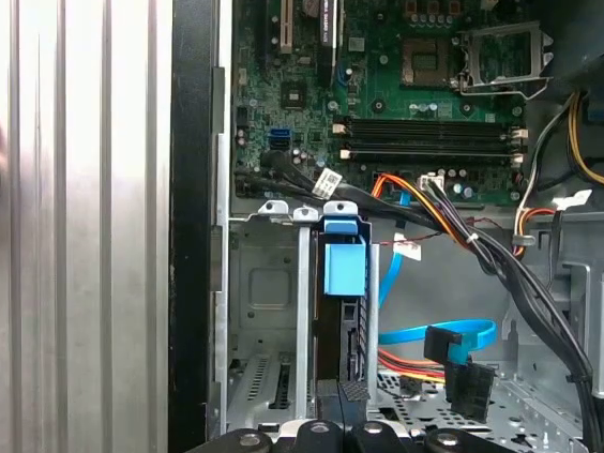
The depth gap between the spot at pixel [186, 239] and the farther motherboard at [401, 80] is 156 mm.
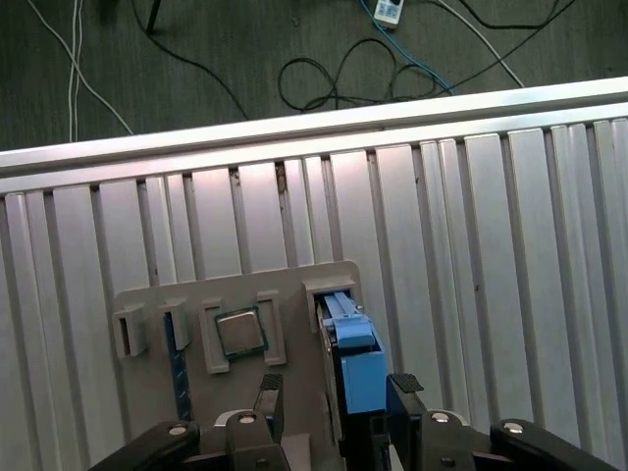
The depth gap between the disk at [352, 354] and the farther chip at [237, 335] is 136 mm.
